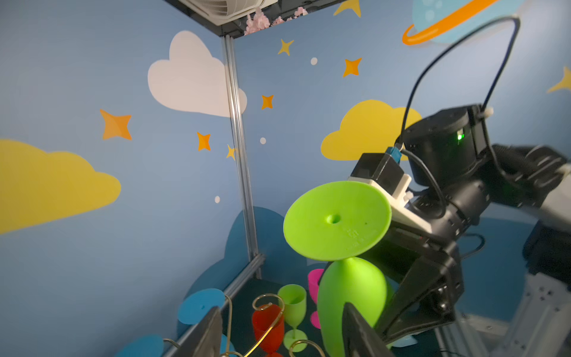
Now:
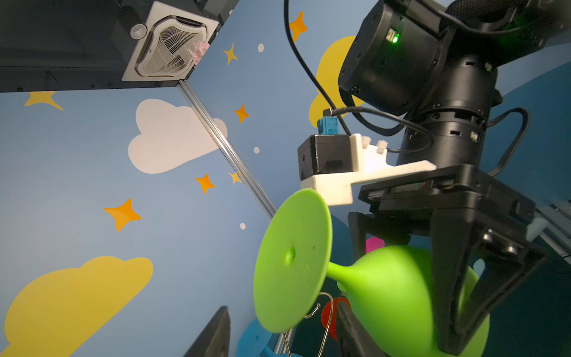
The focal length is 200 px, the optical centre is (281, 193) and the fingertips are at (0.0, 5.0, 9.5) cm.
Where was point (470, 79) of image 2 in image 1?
[474, 196]
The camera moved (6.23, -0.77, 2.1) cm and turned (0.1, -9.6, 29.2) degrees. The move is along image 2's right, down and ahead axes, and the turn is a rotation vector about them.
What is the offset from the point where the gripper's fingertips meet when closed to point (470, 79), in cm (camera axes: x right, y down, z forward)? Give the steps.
Match in image 1: (474, 196)
Lens distortion: small
Without the rotation = (474, 196) rotated by (-0.1, 9.6, -29.2) degrees = (521, 74)
Disparity in x = 521 - 470 = 51 px
Pixels from centre = 521 - 281 = 240 px
Depth = (focal length * move right - pixels from centre * move ahead) / disparity = (200 * 6.23 - 240 * 2.1) / 51 = (1246 - 504) / 51 = 742 / 51 = 14.5 cm
Right of the camera ≈ 13.6 cm
Down from the camera ≈ -7.8 cm
Offset = (right, down, depth) - fingertips = (13.6, -7.8, 14.5) - (0.0, 5.0, 9.5) = (13.6, -12.8, 5.0) cm
Between the fingers? no
